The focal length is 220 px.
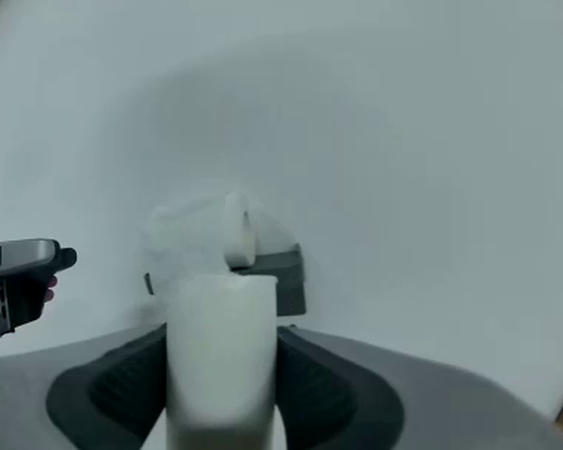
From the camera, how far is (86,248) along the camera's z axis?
31.7 centimetres

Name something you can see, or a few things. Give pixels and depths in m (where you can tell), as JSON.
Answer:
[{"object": "roll", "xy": [192, 236]}, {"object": "tube", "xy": [221, 393], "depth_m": 0.081}]

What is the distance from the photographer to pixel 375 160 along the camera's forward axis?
0.901ft

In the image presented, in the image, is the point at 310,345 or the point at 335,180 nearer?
the point at 310,345

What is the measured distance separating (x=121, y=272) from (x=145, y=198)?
14.3cm

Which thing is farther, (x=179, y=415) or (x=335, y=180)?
(x=335, y=180)

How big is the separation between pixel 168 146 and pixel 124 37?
0.915 ft

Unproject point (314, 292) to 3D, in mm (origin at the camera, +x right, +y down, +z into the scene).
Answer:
(45, 87, 290)

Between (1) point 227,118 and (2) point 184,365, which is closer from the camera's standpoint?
(2) point 184,365

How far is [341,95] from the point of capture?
0.899 ft

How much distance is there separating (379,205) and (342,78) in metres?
0.17

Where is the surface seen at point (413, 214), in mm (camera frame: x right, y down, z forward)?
(165, -12, 275)

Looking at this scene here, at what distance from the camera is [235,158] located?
0.936ft

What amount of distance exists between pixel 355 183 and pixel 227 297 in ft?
0.77

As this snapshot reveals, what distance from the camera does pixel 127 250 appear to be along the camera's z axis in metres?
0.31

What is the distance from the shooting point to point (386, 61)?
0.27 metres

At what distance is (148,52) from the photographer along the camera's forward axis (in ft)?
0.92

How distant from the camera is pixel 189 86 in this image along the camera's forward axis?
282 millimetres
